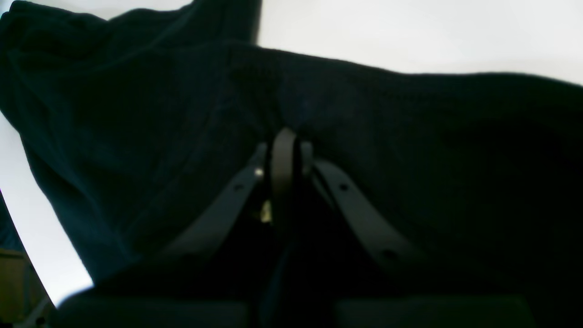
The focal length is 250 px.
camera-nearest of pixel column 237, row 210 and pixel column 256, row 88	pixel column 237, row 210
